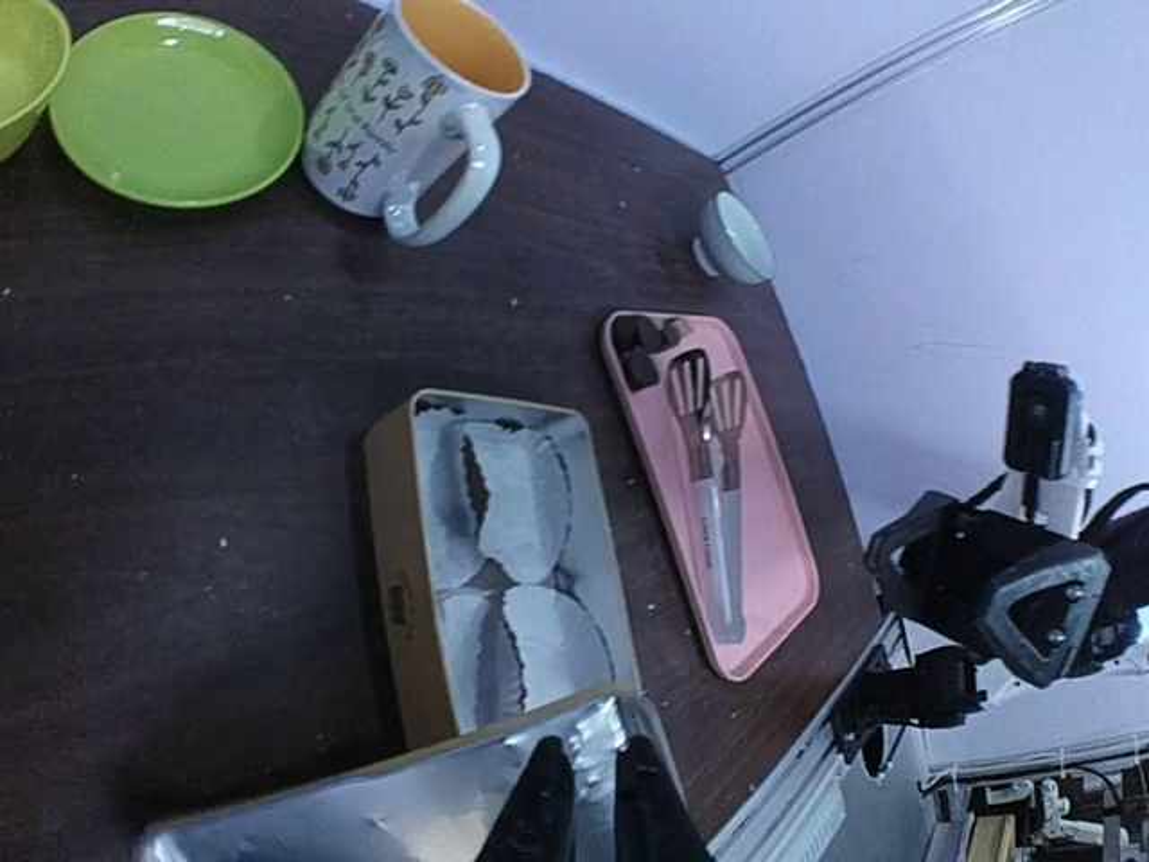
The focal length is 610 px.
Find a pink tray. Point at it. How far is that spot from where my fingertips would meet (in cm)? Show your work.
Where the fingertips would meet: at (597, 762), depth ≈ 9.3 cm
Pink tray: at (780, 573), depth ≈ 55.2 cm
Forward = object depth − fingertip depth = 55.2 − 9.3 = 45.9 cm
Right of the fingertips ≈ 18.0 cm
Down from the fingertips ≈ 6.6 cm
Distance = √(forward² + right² + down²) = √(45.9² + 18.0² + 6.6²) = 49.7 cm
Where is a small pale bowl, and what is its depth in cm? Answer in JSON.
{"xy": [731, 250], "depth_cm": 58.8}
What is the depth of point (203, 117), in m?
0.255
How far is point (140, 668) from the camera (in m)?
0.181
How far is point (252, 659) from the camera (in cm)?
21.6
